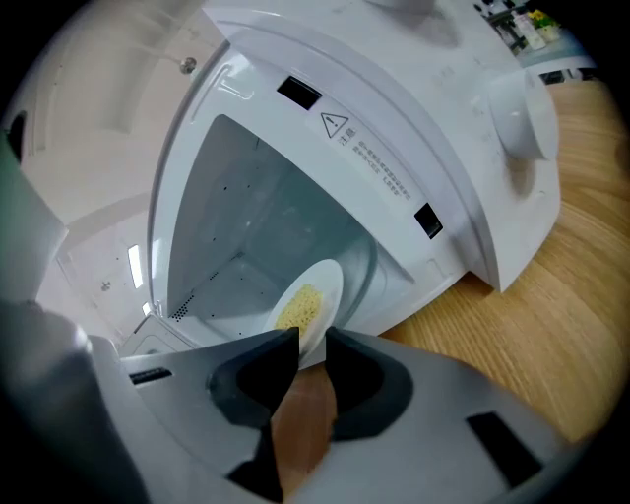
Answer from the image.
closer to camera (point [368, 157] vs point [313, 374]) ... Point [368, 157].
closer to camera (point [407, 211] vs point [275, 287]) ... Point [407, 211].
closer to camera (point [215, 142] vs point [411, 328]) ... Point [215, 142].
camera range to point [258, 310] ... 13 inches.
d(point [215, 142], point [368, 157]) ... 4 inches.
